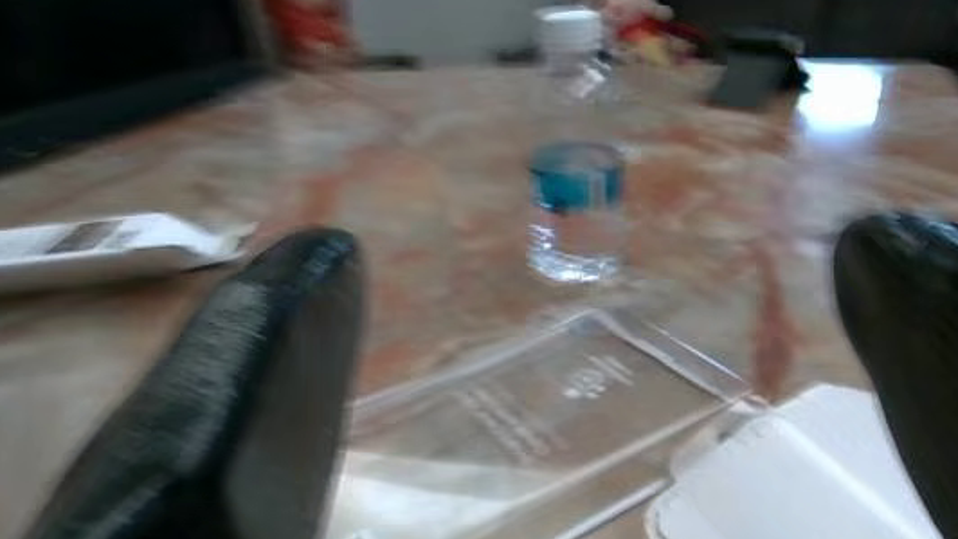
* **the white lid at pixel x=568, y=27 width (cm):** 2.1
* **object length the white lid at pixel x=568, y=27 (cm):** 3.0
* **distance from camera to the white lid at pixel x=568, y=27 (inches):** 13.1
